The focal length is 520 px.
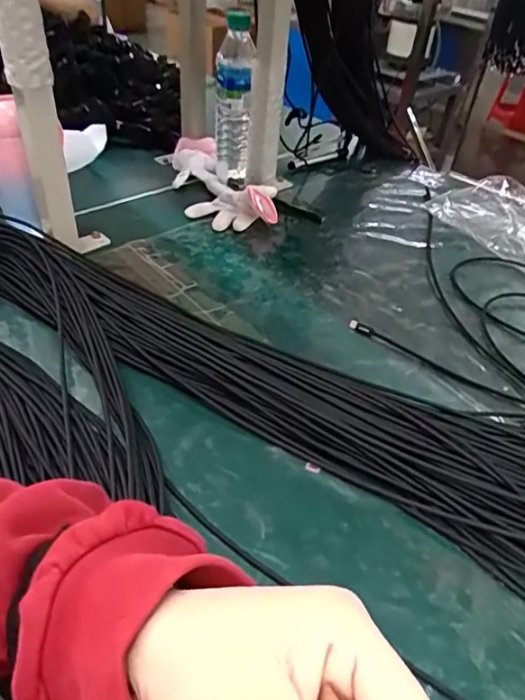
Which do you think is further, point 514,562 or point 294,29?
point 294,29

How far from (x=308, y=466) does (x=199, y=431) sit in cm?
10.1

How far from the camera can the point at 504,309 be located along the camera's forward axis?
2.138 feet

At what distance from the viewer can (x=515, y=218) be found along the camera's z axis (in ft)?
2.69

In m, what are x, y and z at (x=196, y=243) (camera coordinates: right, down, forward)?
(-0.088, -0.141, 0.689)

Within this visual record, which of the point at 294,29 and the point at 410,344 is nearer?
the point at 410,344

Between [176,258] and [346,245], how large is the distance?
24.8 cm

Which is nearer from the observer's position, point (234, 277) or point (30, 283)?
point (30, 283)

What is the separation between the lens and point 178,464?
436 millimetres

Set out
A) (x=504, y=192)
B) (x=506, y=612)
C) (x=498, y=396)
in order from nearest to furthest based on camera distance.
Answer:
1. (x=506, y=612)
2. (x=498, y=396)
3. (x=504, y=192)

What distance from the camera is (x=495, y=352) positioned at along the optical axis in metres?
0.59

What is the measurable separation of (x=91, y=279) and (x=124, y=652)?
0.46 m

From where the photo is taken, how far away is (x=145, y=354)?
51.1cm

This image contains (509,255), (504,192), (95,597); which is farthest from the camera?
(504,192)

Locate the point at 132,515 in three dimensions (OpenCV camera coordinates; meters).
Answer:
(-0.057, 0.072, 0.228)

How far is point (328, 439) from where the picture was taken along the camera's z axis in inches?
17.80

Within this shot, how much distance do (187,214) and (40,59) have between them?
272 mm

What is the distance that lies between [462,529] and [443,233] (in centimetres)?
52.2

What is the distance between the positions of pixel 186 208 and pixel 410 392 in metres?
0.42

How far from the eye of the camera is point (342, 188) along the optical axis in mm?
891

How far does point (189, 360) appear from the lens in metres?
0.51

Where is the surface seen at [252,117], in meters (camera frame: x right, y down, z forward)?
(-0.015, -0.340, 0.765)

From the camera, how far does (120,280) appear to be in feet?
1.90
